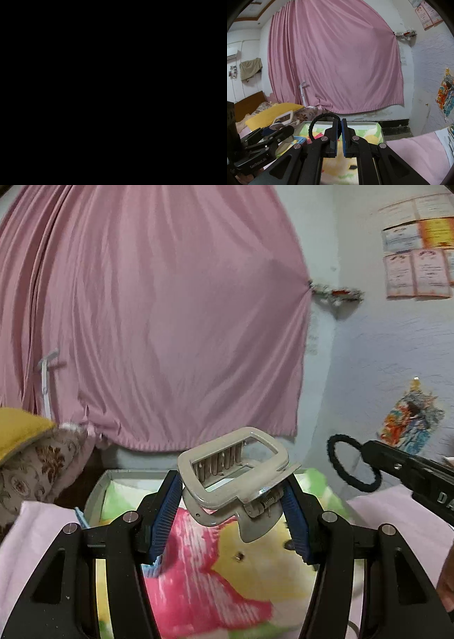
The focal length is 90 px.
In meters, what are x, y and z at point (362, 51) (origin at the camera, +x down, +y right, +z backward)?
(-0.585, 0.283, -0.944)

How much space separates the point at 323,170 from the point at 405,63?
52.40 inches

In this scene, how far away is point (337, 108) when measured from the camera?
4.389 feet

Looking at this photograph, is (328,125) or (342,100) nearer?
(328,125)

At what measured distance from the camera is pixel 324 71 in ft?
3.910

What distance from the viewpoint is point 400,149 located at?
194mm

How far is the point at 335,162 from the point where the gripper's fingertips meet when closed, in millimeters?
171

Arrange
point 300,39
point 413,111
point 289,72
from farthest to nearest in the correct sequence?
point 289,72
point 300,39
point 413,111

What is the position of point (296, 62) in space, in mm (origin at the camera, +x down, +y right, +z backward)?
(-603, -701, -1233)

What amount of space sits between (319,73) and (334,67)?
24.0 cm

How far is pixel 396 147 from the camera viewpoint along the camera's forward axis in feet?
0.684

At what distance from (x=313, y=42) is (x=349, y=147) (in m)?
1.365

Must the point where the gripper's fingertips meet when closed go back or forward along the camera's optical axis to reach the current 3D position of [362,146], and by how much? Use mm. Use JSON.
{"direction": "back", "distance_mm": 63}

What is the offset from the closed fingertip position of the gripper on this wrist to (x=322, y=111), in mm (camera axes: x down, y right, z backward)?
(147, -240, -1105)

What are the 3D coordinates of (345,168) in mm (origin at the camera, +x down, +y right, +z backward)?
(190, 18, -184)

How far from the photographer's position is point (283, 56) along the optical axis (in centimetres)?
116.3

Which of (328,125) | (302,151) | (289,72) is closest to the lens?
(302,151)

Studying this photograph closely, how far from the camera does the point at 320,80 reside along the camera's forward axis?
1.247 metres

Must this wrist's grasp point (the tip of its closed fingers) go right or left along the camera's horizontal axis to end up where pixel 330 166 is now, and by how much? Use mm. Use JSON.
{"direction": "left", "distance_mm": 27}

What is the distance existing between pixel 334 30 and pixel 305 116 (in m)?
1.138

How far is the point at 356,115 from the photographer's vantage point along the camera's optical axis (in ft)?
4.354

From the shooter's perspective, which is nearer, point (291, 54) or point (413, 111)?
point (413, 111)

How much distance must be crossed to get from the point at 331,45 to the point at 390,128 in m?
1.564

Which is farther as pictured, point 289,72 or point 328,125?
point 289,72

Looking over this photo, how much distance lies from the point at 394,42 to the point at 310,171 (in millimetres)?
1290

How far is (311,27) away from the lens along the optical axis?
0.950 metres

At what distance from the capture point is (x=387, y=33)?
743 mm
